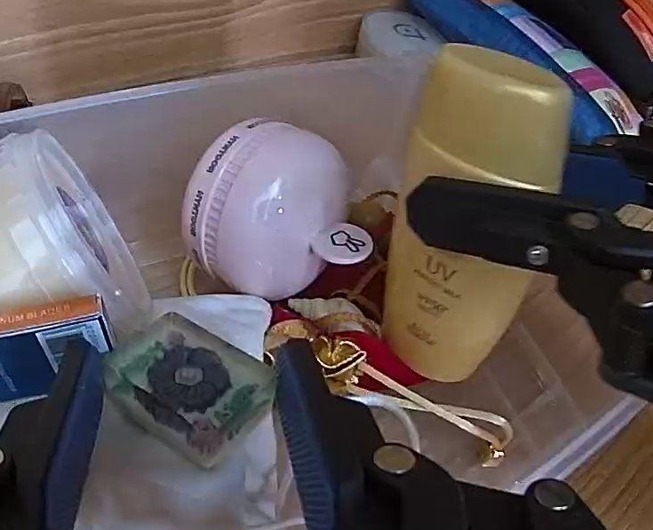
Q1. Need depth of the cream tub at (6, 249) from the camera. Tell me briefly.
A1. That's 111 mm.

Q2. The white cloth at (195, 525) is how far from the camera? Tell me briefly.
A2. About 100 mm.

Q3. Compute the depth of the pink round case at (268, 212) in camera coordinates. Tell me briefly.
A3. Roughly 169 mm from the viewpoint.

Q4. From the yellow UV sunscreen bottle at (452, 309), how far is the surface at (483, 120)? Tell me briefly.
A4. I get 57 mm.

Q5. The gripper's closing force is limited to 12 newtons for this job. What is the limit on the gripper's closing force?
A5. 12 newtons

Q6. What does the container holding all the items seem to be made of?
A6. It seems to be made of clear plastic.

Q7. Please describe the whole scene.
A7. A see-through container sits on a wood-grain surface and holds an assortment of small items, including a pale pink round case, a gold bottle, a small box and a translucent block with a dark flower design. Black gripper parts reach in from the edges, with two jaws on either side of the block. A blue item with a colorful strip lies behind the container.

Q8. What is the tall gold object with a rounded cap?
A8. It is a bottle with UV printed on its front.

